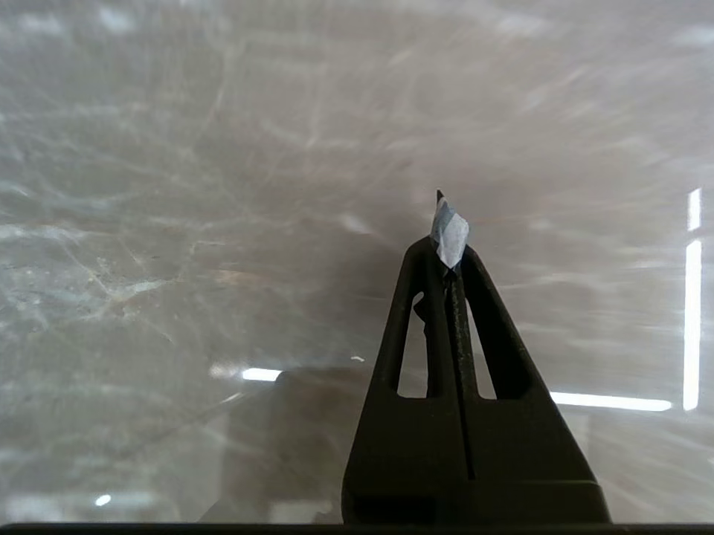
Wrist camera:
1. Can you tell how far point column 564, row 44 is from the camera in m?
Roughly 0.134m
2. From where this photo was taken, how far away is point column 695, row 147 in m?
Roughly 0.130m
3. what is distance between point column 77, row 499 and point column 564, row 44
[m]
Roughly 0.172m
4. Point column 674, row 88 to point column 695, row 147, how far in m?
Roughly 0.018m
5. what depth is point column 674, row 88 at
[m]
Roughly 0.133m
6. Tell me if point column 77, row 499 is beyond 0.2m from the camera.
No
